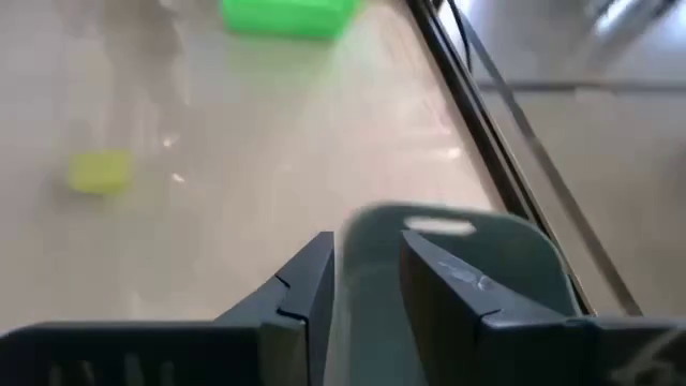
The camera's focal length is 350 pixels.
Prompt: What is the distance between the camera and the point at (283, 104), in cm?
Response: 33.8 cm

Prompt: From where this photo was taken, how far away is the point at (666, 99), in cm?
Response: 207.9 cm

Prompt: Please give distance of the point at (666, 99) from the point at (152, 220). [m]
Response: 2.835 m

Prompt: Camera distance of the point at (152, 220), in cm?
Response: 25.7 cm

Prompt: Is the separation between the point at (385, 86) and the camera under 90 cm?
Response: Yes

